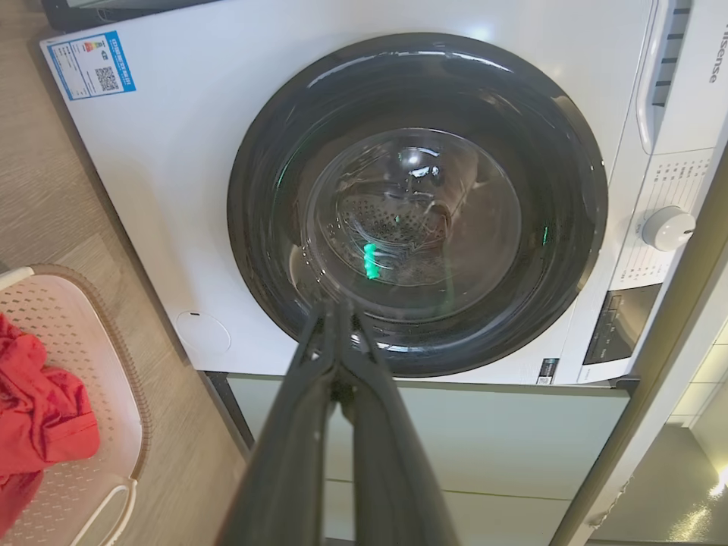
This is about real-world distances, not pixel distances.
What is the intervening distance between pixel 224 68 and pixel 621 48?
42.4 cm

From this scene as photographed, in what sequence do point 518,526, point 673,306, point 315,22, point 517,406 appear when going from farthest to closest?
point 518,526 > point 517,406 > point 673,306 > point 315,22

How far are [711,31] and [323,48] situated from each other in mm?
384

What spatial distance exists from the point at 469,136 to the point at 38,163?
22.01 inches

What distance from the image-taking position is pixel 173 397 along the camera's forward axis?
29.58 inches

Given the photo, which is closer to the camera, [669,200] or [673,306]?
[669,200]

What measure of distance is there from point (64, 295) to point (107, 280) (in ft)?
0.715

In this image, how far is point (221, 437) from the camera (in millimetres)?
941

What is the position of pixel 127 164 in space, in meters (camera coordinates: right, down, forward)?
(-0.343, -0.156, 0.513)

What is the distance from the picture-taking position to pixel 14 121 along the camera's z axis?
43.2 centimetres

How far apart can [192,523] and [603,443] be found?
2.904 feet

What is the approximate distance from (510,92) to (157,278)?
605 millimetres

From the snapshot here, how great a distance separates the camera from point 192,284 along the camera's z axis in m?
0.627

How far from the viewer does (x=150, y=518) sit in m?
0.671

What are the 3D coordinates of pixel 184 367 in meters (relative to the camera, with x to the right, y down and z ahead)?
(-0.385, 0.203, 0.783)

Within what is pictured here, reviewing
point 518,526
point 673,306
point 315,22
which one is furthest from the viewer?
point 518,526

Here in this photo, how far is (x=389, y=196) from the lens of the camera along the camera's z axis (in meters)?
0.506

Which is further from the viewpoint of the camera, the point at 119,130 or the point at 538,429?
the point at 538,429

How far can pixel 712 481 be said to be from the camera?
4.111 ft

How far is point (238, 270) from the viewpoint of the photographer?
591 mm

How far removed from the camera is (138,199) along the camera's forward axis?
544 millimetres

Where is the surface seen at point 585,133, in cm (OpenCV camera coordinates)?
(22.9, -14.4, 38.4)

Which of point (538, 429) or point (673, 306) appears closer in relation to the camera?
point (673, 306)
